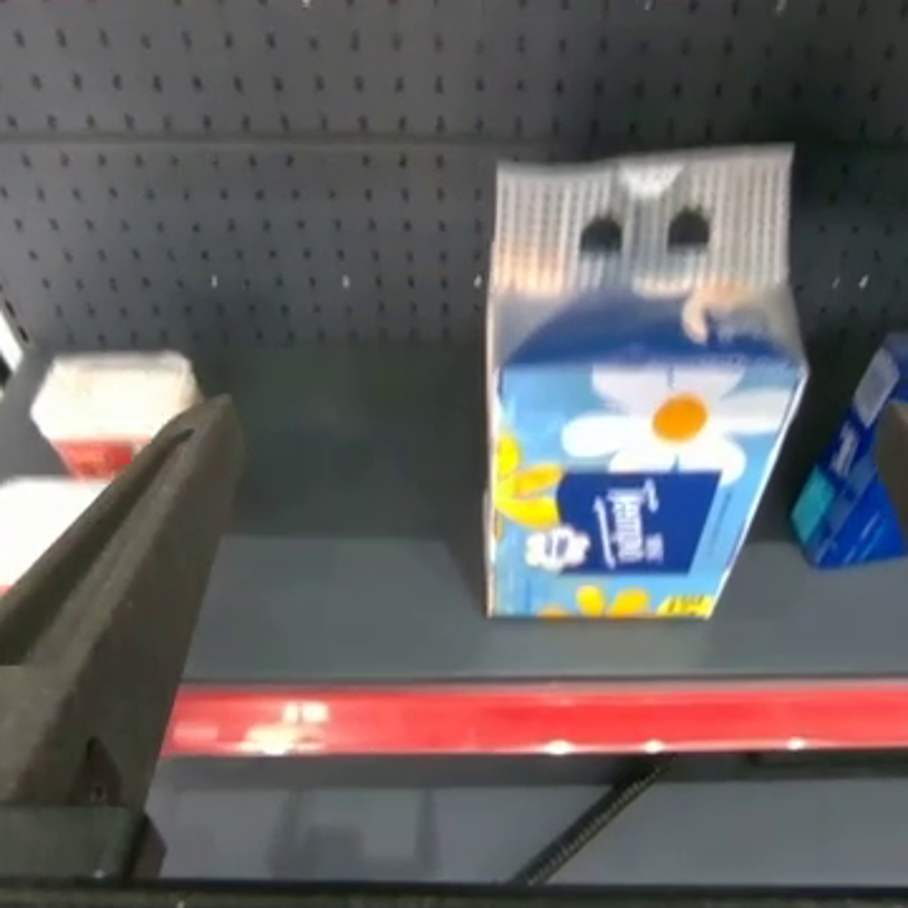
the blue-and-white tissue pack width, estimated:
14 centimeters
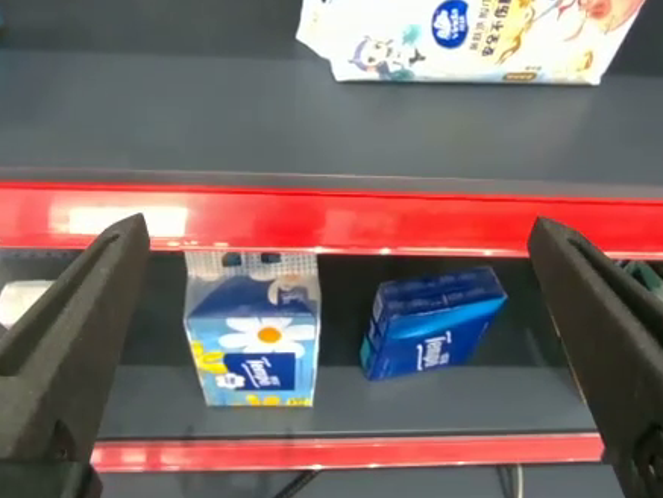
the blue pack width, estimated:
16 centimeters
